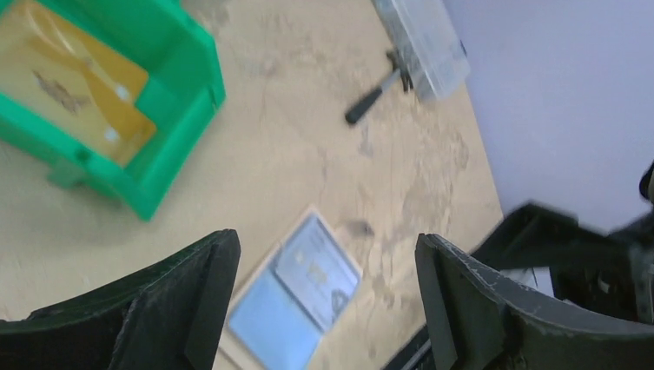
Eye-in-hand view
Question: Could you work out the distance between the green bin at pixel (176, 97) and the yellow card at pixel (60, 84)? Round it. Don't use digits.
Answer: Three inches

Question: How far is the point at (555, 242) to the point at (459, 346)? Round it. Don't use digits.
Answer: Nine inches

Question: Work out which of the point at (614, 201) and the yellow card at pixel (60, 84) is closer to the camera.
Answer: The yellow card at pixel (60, 84)

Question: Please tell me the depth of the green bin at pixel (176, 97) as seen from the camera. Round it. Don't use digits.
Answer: Twelve inches

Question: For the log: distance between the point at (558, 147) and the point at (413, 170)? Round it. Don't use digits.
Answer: Thirteen inches

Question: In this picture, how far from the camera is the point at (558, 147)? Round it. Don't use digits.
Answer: Twenty-six inches

